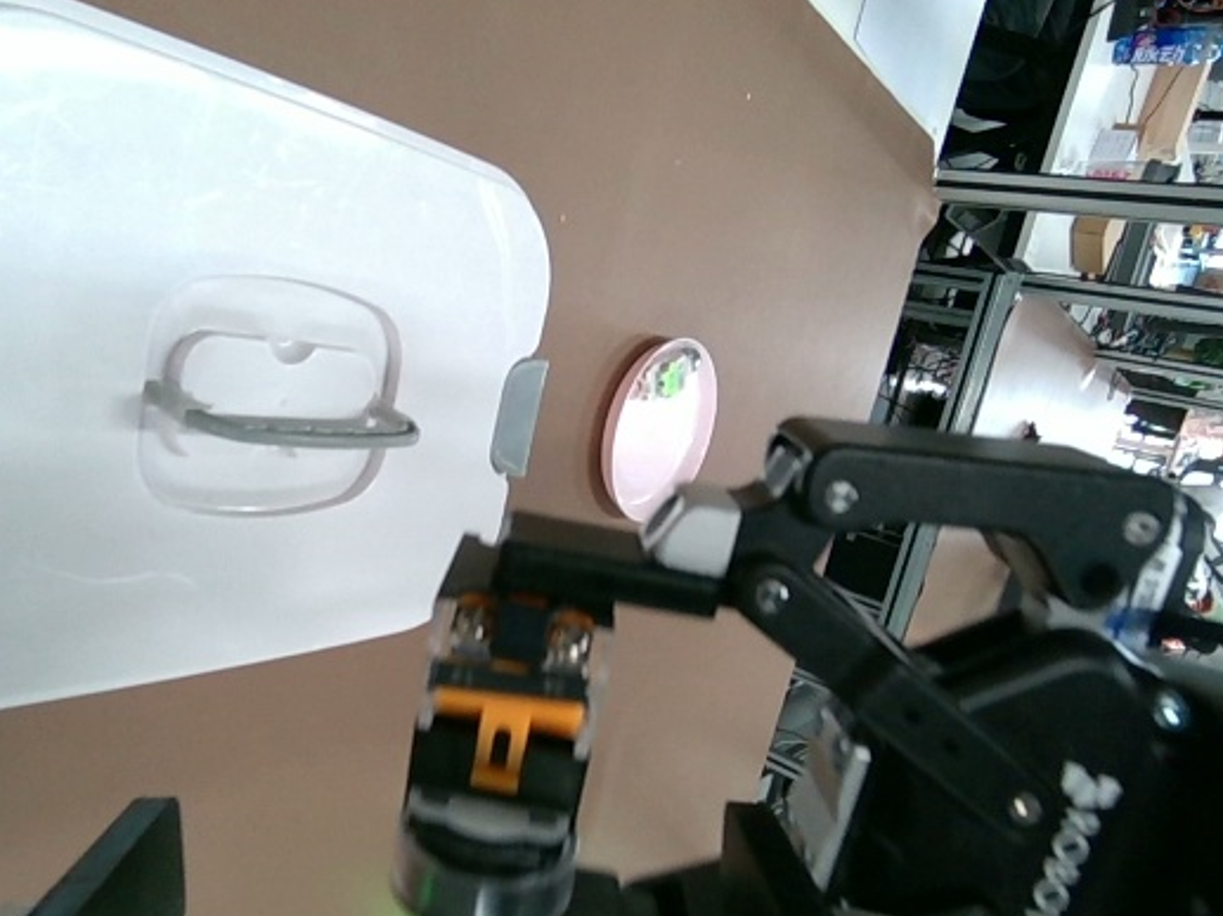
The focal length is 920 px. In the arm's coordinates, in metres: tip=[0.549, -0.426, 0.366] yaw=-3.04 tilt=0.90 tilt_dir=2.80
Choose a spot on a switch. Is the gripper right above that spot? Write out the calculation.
Switch: pixel (497, 744)
Going straight down, the gripper lands at: (451, 851)
Offset right in the picture ~ 0.005 m
Offset up in the picture ~ 0.024 m
Picture right, in the arm's axes = (cos(yaw), sin(yaw)) = (cos(-3.04), sin(-3.04)) = (-0.995, -0.101)
Picture up, in the arm's axes = (-sin(yaw), cos(yaw)) = (0.101, -0.995)
Move = offset right * picture right + offset up * picture up = 0.005 * (-0.995, -0.101) + 0.024 * (0.101, -0.995) = (-0.003, -0.024) m
Goal = tip + move = (0.549, -0.426) + (-0.003, -0.024) = (0.546, -0.450) m
Distance to move = sqrt((-0.003)**2 + (-0.024)**2) = 0.024 m
Lined up (within 0.02 m)? 0.024 >= 0.02, so no
